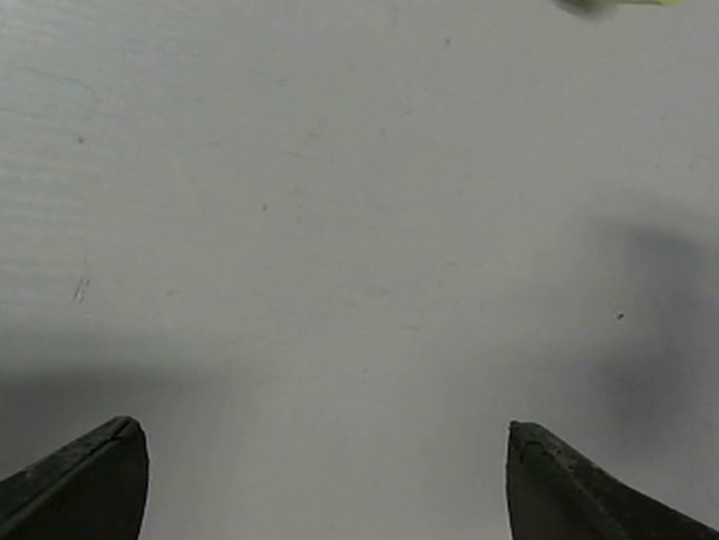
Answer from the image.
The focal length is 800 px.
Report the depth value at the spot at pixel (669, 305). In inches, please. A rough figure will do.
16 in from the camera.
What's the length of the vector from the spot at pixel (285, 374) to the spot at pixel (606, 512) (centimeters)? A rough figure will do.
About 17 cm.
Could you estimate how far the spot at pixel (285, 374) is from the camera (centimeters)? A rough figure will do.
25 cm, roughly.
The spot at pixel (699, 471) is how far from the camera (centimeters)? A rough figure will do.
That's 50 cm.
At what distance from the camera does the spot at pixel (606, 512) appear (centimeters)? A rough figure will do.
Roughly 9 cm.
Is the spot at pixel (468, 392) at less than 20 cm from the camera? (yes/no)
No
